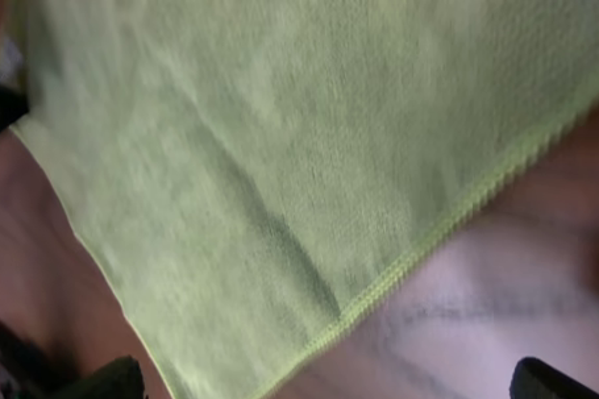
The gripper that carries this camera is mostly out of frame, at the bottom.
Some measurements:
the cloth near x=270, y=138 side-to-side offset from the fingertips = 20mm left
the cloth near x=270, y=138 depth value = 162mm
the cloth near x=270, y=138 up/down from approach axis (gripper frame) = 37mm up
